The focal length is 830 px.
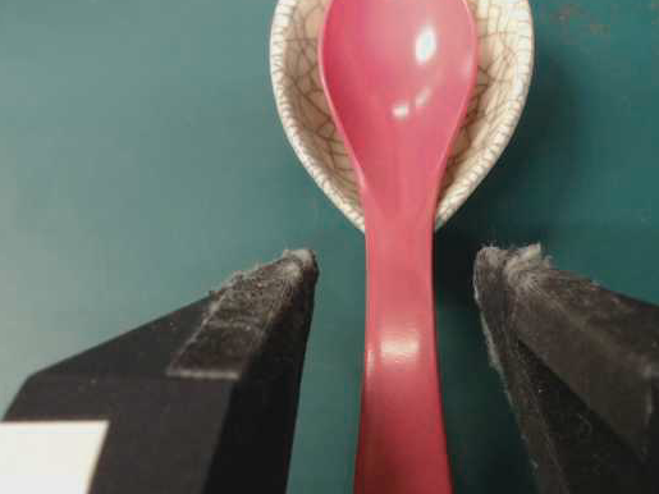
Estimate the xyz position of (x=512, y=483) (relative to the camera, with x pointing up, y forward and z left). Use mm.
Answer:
(-50, 176, -39)

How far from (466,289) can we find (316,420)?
0.152 ft

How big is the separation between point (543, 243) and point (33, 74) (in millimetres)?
146

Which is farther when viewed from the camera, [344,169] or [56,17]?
[56,17]

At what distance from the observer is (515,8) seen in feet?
0.649

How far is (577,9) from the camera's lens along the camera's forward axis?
232mm

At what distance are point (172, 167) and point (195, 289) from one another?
36mm

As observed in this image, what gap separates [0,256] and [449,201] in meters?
0.111

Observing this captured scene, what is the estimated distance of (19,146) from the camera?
222 millimetres

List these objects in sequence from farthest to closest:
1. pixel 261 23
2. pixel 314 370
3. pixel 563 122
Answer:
1. pixel 261 23
2. pixel 563 122
3. pixel 314 370

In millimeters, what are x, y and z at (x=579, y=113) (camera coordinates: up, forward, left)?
(35, 216, -65)

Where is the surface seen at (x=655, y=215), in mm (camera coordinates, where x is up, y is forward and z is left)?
(8, 202, -80)

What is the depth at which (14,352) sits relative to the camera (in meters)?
0.195

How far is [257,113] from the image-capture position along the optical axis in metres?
0.222

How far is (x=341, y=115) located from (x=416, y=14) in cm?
3.2

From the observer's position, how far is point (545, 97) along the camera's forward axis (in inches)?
8.63

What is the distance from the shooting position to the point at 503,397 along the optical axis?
0.184m

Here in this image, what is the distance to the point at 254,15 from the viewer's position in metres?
0.238

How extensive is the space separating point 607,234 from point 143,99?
12.6cm

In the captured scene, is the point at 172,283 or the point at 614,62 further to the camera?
the point at 614,62

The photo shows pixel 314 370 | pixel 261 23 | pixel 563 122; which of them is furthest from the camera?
pixel 261 23

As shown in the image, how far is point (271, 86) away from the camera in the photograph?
22.6cm
